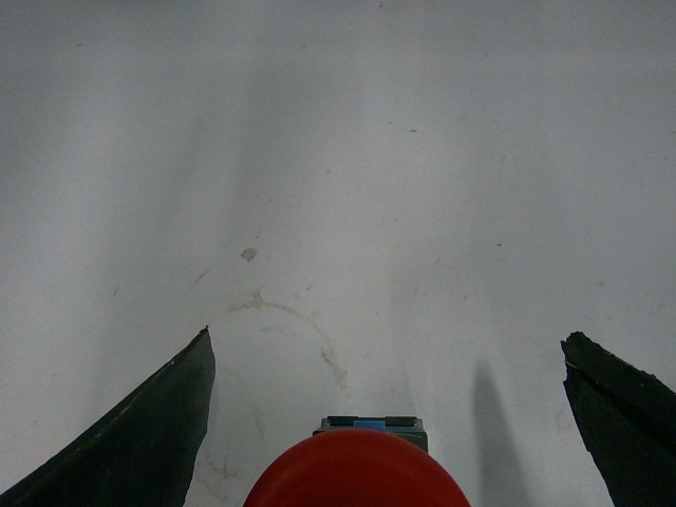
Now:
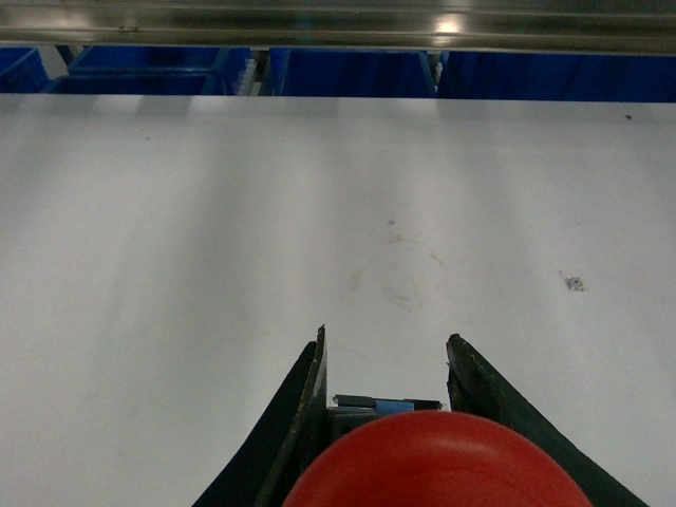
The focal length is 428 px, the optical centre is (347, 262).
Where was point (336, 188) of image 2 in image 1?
[149, 161]
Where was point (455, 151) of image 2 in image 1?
[443, 69]
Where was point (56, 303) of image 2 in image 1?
out of view
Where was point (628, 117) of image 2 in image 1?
out of view
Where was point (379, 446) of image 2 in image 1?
on the gripper
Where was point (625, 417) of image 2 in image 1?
out of view
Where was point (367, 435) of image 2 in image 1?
on the gripper
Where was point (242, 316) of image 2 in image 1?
out of view
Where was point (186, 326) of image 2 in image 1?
out of view
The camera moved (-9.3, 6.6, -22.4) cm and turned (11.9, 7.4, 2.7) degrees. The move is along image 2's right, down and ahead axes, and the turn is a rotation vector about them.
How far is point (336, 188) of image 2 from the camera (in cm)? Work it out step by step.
Match in image 1: (149, 161)
Lens distortion: small
Without the rotation = (149, 161) rotated by (-11.9, -7.4, -2.7) degrees = (81, 259)
Parallax in x = 81 - 336 = -255 px
Pixels from centre = 81 - 347 = -266 px
Depth = (focal length · move right - pixels from centre · move ahead) / parallax = (428 · (-9.3) - (-266) · (-22.4)) / (-255) = (-3980.4 - 5958.4) / (-255) = -9938.8 / (-255) = 39.0 cm
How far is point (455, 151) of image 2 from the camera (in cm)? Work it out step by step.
Match in image 1: (443, 69)
Lens distortion: small
Without the rotation = (443, 69) rotated by (-11.9, -7.4, -2.7) degrees = (375, 168)
Parallax in x = 375 - 455 = -80 px
Pixels from centre = 375 - 347 = 28 px
Depth = (focal length · move right - pixels from centre · move ahead) / parallax = (428 · (-9.3) - 28 · (-22.4)) / (-80) = (-3980.4 - (-627.2)) / (-80) = -3353.2 / (-80) = 41.9 cm
